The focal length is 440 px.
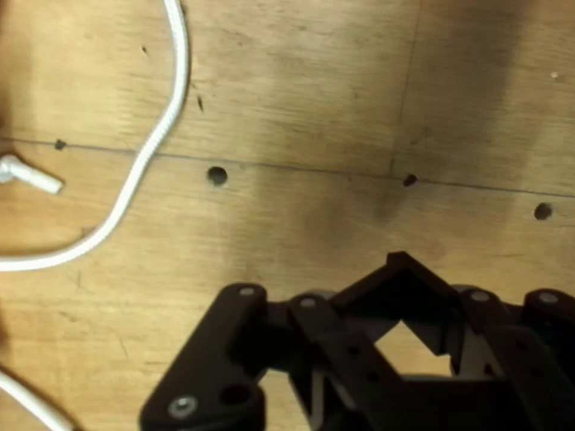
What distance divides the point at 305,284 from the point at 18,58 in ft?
0.53

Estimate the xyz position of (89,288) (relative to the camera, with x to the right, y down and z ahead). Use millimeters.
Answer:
(-99, 37, 227)

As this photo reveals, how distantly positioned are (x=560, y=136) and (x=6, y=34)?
0.24 metres

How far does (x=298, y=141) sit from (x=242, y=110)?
28 mm

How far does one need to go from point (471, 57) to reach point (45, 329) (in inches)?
9.71

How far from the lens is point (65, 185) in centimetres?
21.0

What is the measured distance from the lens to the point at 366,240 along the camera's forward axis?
21.6cm

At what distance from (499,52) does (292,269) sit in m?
0.14

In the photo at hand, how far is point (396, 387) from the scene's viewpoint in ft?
0.27

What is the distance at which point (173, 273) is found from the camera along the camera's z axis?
0.736ft

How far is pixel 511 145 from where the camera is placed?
0.653ft

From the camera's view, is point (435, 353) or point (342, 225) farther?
point (342, 225)

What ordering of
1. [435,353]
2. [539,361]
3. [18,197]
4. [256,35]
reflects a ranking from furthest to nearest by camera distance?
[18,197] > [256,35] > [435,353] > [539,361]

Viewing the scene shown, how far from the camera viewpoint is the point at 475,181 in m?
0.20

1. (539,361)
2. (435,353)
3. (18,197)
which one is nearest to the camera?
(539,361)

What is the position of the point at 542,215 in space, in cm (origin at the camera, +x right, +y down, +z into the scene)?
(12.6, 0.0, 21.0)

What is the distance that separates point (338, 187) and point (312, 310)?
9.9 centimetres

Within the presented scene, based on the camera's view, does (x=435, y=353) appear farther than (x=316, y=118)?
No

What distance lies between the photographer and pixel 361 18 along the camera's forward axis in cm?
18.3

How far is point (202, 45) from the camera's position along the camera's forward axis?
0.19 m

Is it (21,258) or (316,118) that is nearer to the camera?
(316,118)

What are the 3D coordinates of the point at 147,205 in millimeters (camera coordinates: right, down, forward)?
(-66, -5, 212)

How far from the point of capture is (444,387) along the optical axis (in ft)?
0.30
